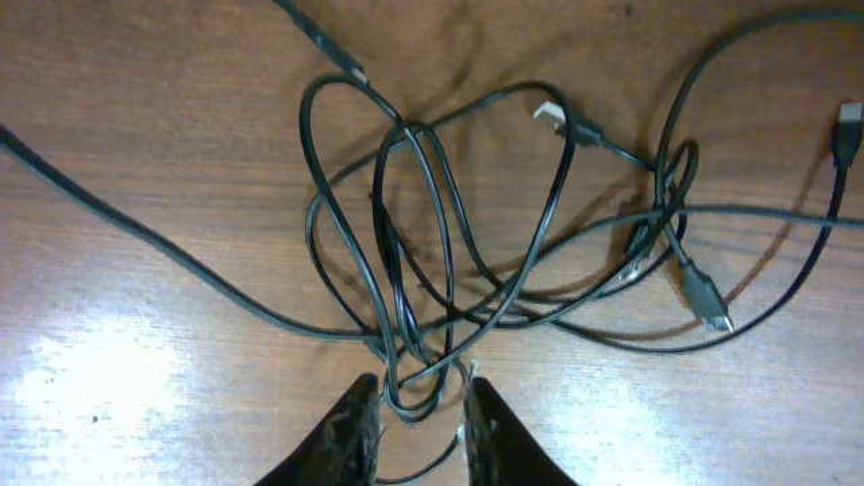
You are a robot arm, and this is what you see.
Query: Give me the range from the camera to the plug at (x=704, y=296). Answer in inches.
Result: Approximately 9.0 inches.
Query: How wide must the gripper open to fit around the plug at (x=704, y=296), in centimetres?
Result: Approximately 1.6 centimetres.
